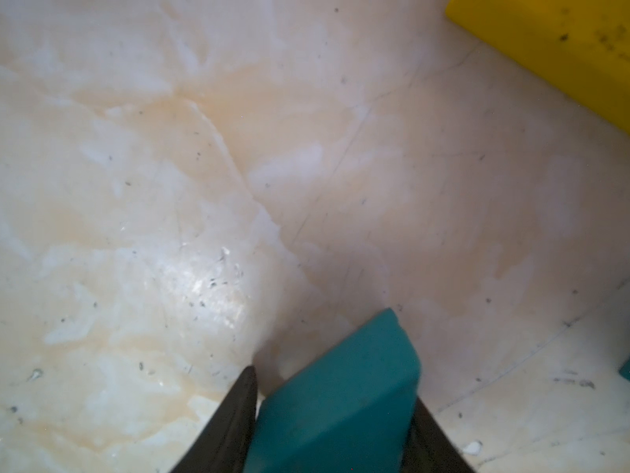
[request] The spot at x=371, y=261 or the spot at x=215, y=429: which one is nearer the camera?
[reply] spot at x=215, y=429
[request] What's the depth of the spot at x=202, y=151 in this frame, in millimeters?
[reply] 84
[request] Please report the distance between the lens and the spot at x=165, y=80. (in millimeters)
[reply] 80
